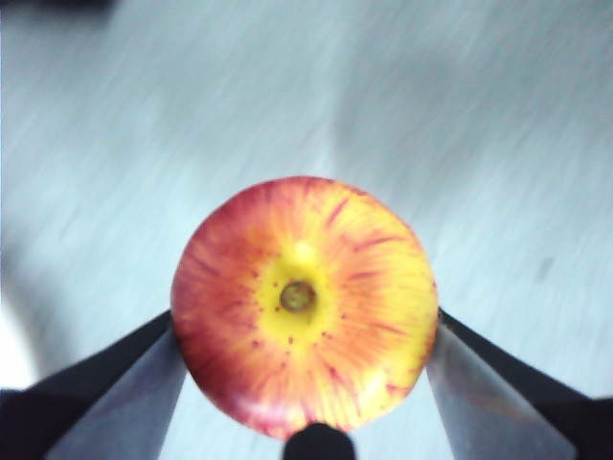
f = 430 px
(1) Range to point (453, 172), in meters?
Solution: Roughly 0.205 m from the viewpoint.
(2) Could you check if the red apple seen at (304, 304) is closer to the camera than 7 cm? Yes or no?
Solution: No.
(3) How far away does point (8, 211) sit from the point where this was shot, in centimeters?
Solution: The depth is 24.9 cm.
